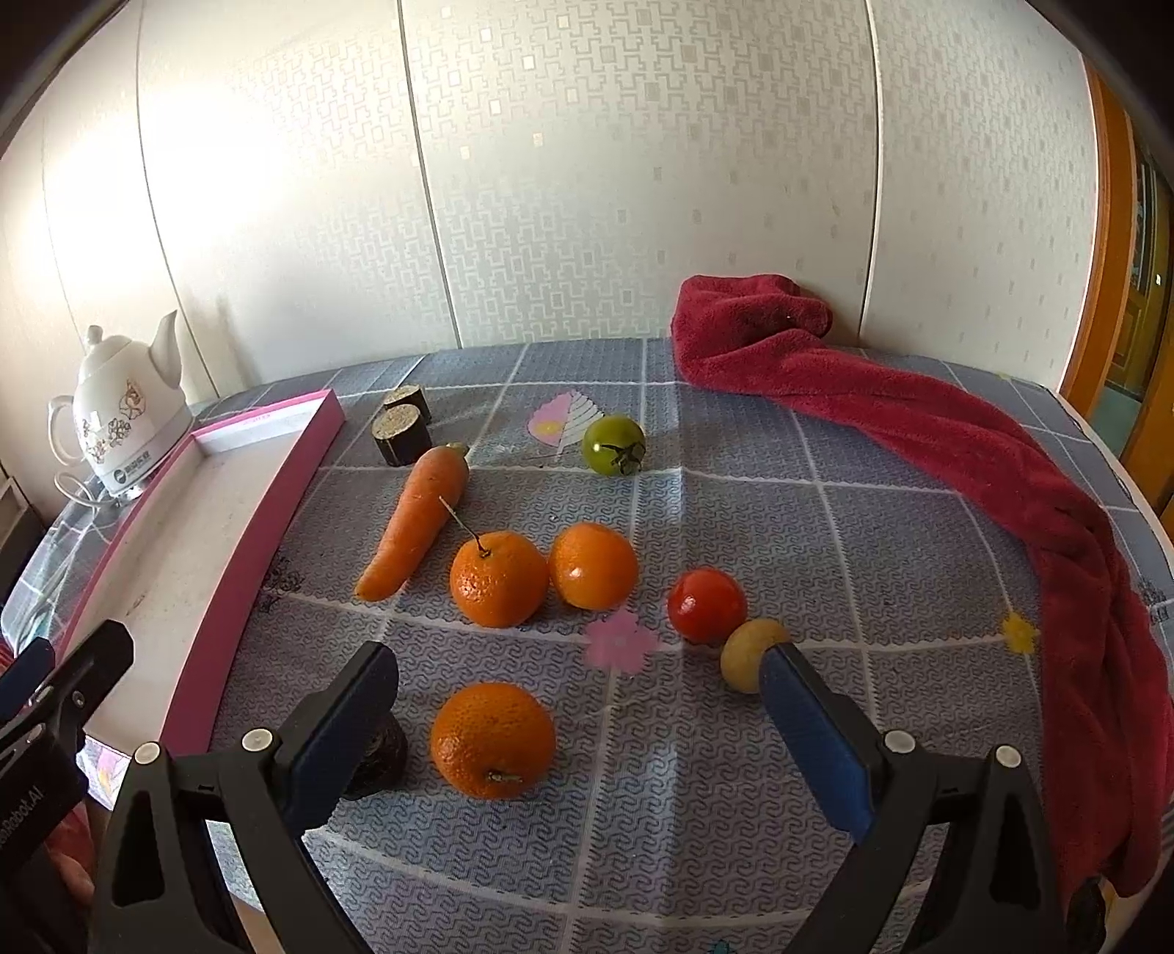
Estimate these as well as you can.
Q: In terms of width, is the green tomato at pixel column 613, row 445 smaller than 57 millimetres?
a. Yes
b. No
A: a.
Q: Which way along the image's horizontal axis does the red tomato at pixel column 706, row 606 need to go to meet the carrot at pixel column 415, row 533? Choose left or right.
a. right
b. left
A: b.
Q: To bring the red towel at pixel column 954, row 470 to the green tomato at pixel column 613, row 445, should the robot move it toward the left or the right side of the image?
a. left
b. right
A: a.
